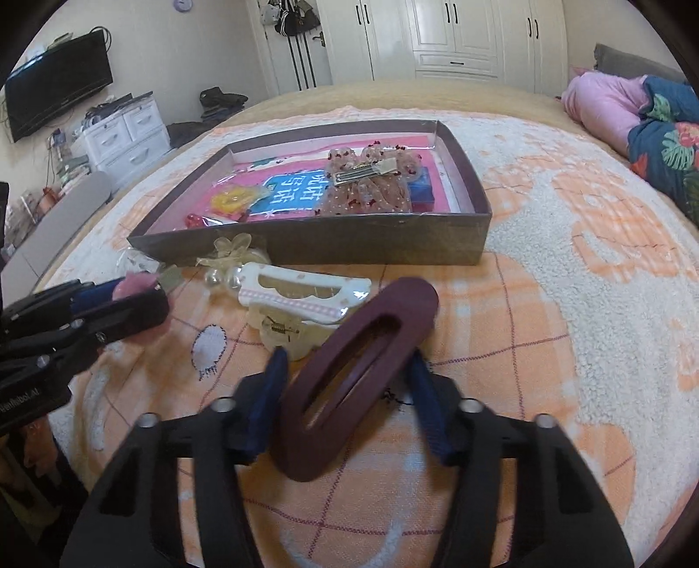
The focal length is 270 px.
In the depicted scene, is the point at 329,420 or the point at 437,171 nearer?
the point at 329,420

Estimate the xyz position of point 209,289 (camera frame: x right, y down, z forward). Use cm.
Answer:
(-9.3, 0.1, 16.6)

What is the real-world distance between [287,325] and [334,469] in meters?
0.07

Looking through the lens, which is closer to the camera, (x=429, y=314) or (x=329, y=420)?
(x=329, y=420)

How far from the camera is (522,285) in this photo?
0.448 feet

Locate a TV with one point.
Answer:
(57,83)

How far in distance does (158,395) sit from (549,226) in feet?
0.98

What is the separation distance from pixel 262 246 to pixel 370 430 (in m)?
0.13

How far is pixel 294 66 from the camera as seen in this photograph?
7.640 ft

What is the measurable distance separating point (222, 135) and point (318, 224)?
26.53 inches

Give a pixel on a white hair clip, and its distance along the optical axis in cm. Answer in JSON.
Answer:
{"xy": [302, 293], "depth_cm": 13.0}

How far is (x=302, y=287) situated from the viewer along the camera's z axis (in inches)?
5.17

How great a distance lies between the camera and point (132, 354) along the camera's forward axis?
0.460 ft

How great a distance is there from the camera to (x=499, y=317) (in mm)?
126

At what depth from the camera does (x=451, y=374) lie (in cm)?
11.0

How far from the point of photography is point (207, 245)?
0.18 metres

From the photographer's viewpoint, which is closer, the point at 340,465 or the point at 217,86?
the point at 340,465

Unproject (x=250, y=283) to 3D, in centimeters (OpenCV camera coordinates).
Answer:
(-5.2, -0.2, 13.8)

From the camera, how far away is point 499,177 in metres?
0.23

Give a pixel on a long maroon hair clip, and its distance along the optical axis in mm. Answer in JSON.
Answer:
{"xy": [363, 363], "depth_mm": 102}
